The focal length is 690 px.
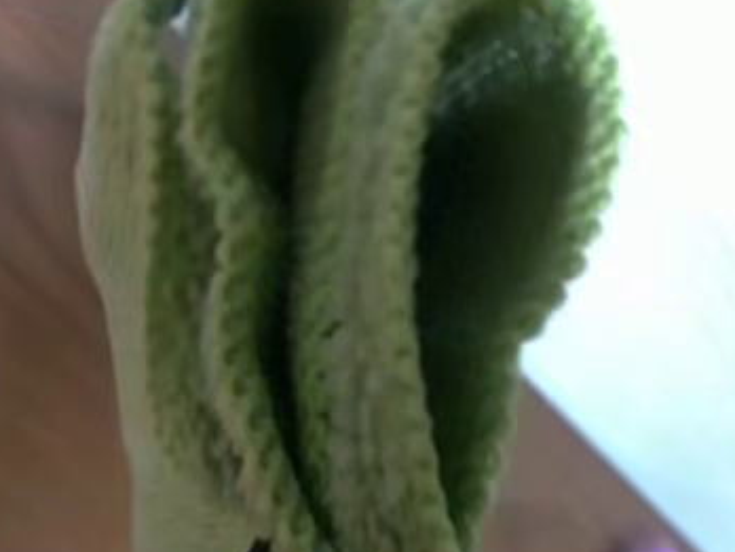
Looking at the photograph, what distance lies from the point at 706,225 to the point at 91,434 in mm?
360

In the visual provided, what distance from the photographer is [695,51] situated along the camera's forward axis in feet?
1.131

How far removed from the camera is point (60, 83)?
28.6cm

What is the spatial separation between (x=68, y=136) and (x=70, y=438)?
0.407 ft

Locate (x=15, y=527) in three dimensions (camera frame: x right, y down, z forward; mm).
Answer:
(-127, 91, 247)

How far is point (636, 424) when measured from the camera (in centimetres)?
57.0

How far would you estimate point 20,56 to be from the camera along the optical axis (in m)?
0.274

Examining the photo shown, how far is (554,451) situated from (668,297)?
146mm

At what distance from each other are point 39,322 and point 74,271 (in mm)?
25

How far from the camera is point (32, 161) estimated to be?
272mm

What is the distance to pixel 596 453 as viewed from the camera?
57.0cm

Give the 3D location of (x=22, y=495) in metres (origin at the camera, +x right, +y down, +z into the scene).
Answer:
(-0.127, 0.080, 0.250)

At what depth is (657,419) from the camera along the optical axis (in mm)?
561

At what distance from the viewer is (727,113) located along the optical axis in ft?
1.198

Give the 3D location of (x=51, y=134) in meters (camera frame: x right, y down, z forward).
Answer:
(-0.131, -0.059, 0.280)

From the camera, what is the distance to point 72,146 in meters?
0.285

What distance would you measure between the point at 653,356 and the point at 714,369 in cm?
4.6
